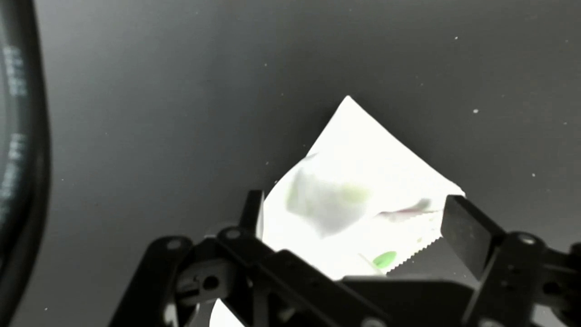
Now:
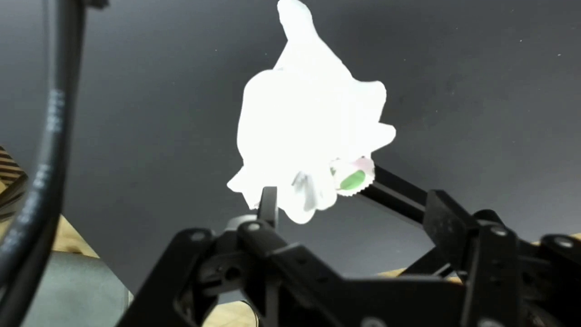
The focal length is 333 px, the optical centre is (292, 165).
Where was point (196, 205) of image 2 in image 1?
out of view
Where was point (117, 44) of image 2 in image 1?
out of view
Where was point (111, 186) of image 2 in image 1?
out of view
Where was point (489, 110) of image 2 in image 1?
out of view
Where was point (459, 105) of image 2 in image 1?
out of view
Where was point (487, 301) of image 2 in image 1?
on the gripper
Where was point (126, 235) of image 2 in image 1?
out of view
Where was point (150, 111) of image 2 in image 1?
out of view
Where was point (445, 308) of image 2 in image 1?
on the gripper
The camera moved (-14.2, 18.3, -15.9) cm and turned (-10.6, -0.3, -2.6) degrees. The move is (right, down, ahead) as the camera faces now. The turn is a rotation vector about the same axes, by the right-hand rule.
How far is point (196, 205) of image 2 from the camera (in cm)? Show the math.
In image 1: out of view, so can't triangulate
Depth ≈ 53.7 cm
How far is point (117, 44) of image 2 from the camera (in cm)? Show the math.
In image 1: out of view, so can't triangulate
Depth ≈ 40.0 cm
